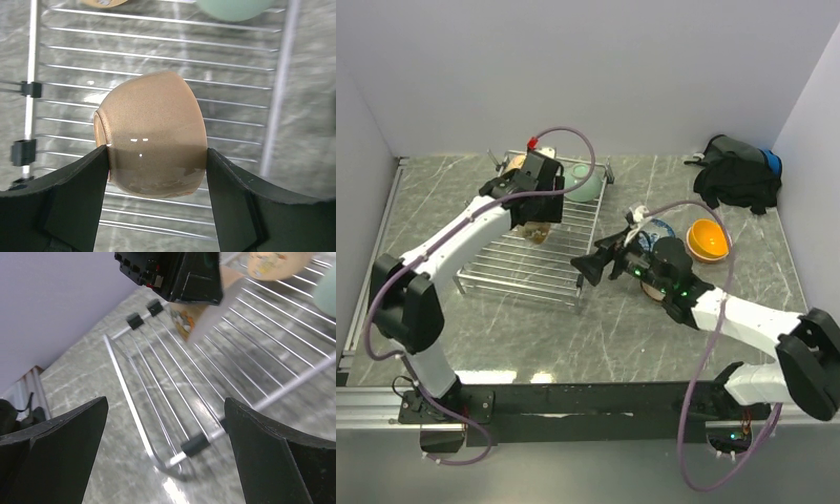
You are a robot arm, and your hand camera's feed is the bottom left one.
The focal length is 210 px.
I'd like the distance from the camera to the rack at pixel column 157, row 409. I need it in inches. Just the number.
15.0
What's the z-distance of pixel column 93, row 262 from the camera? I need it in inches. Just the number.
23.5
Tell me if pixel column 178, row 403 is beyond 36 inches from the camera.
No.
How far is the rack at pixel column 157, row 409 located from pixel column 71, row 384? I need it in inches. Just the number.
10.8
